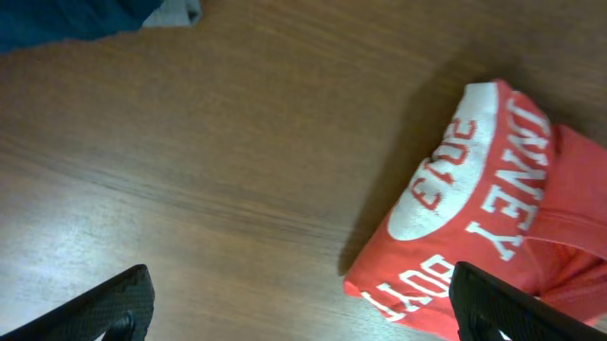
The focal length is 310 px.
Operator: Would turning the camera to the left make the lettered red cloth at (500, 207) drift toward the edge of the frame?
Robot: Yes
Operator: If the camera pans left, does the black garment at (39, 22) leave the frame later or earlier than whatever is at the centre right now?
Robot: Later
